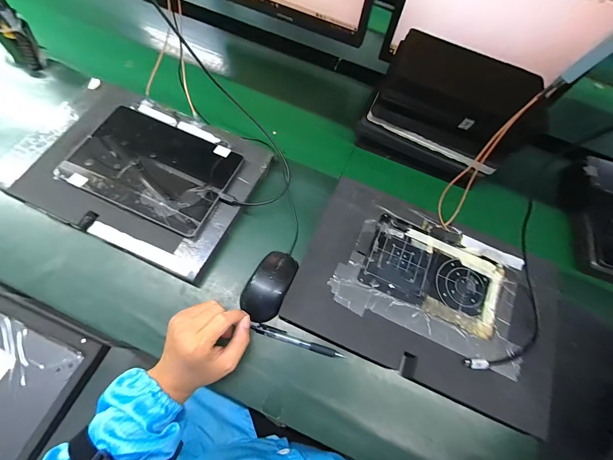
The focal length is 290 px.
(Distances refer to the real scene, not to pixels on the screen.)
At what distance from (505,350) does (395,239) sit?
0.716ft

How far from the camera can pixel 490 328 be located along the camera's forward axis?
418 millimetres

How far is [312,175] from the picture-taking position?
0.522 metres

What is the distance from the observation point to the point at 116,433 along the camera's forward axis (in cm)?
30.3

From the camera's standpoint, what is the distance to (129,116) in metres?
0.509

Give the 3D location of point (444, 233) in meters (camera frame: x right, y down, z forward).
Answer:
(0.231, 0.007, 0.478)

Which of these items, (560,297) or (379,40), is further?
(379,40)

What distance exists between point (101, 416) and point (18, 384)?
0.266m

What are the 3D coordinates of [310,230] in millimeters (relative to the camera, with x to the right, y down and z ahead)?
(7, 1, 480)

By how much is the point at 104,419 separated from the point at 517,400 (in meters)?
0.507

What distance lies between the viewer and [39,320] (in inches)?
19.35

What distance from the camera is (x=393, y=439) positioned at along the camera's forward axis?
0.376 m

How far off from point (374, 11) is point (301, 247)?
0.528 metres

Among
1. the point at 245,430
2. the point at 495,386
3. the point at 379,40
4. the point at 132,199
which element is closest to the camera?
the point at 495,386

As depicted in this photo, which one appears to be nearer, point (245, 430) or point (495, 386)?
point (495, 386)

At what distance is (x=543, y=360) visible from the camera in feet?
1.364

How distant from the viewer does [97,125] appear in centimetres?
49.8

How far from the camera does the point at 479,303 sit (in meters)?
0.432

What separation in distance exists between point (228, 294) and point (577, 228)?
2.095 feet

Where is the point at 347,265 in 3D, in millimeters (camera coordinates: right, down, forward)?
(63, 55, 443)

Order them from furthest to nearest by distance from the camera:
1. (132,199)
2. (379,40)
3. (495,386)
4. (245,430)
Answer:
(379,40)
(245,430)
(132,199)
(495,386)

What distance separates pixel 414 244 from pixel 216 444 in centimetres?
47.0
